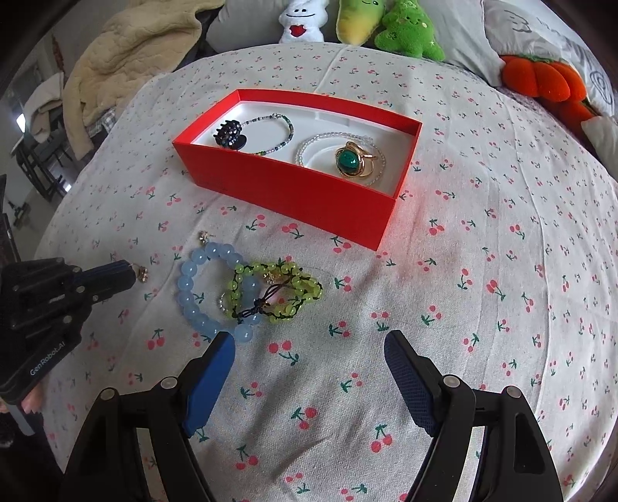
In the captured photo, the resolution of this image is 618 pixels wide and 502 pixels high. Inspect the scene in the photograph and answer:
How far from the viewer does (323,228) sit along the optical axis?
0.166 m

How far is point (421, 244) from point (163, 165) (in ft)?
0.889

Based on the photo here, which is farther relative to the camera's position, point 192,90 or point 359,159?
point 192,90

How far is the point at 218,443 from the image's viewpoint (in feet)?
0.336

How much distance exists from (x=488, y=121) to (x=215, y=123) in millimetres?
346

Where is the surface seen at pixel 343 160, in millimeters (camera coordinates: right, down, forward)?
(21, -69, 136)

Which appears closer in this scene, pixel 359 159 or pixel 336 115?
pixel 359 159

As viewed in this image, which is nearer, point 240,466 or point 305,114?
point 240,466

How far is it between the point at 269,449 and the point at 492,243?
213 mm

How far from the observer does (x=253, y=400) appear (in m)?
0.118

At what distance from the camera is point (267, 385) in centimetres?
12.3

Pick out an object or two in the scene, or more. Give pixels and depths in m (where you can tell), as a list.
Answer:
- red box (294, 193): 0.145 m
- blue bead bracelet (193, 290)
- small gold earring (141, 272): 0.152 m
- green-stone ring (352, 162)
- thin beaded bracelet (284, 131)
- green bead bracelet (282, 290)

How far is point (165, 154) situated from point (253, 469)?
31.6cm

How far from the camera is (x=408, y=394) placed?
0.261 feet

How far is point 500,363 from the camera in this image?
0.358 feet

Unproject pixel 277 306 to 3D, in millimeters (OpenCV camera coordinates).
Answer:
(-18, 19, 134)

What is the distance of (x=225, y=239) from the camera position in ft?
0.553

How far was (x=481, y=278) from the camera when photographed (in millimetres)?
138
